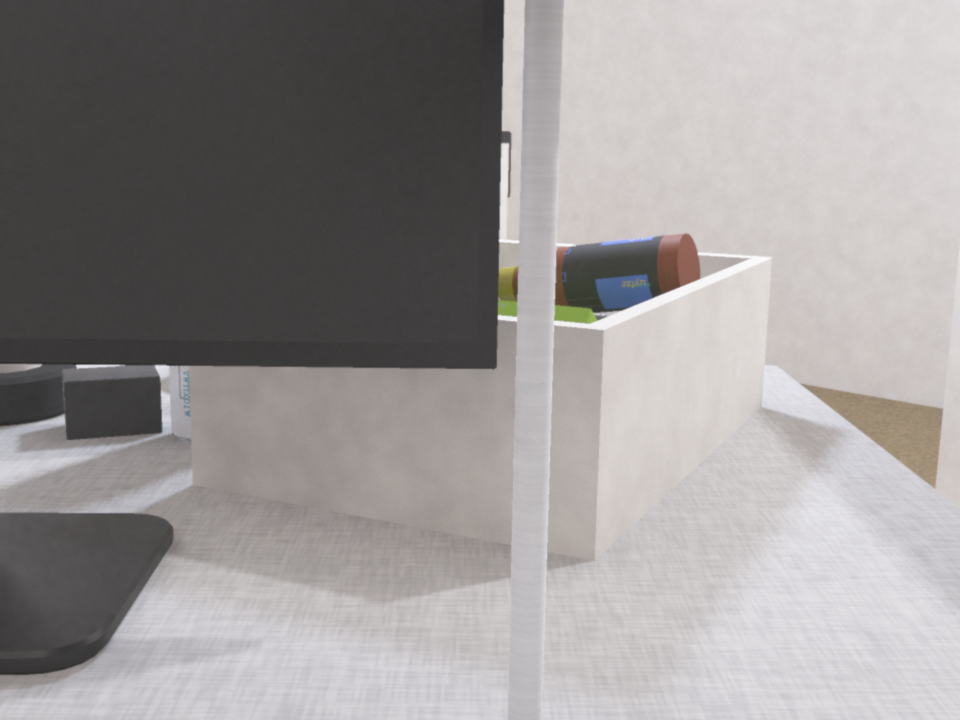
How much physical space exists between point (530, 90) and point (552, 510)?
310 mm

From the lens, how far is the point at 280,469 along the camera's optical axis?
66.9cm

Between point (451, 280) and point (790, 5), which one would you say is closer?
point (451, 280)

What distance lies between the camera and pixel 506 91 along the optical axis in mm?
4744

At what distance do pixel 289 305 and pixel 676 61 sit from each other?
3.901 metres

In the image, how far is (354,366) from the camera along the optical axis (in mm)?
518

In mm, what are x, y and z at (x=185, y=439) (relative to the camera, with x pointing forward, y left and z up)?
(786, 201, -54)

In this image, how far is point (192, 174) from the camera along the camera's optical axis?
49.8 cm

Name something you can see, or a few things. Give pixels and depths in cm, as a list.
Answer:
- bottle [616, 272]: 82.4 cm

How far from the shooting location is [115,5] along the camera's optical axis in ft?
1.586

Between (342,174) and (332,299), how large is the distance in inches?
2.17

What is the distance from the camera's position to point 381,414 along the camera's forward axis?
2.073 feet

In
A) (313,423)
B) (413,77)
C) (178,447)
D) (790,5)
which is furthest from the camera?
(790,5)

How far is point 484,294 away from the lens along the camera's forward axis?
1.684 ft

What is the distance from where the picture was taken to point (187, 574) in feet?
1.846

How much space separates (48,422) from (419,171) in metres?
0.461

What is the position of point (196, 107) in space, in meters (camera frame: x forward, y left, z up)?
(0.493, 0.121, 0.108)

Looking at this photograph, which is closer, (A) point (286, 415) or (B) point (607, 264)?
(A) point (286, 415)
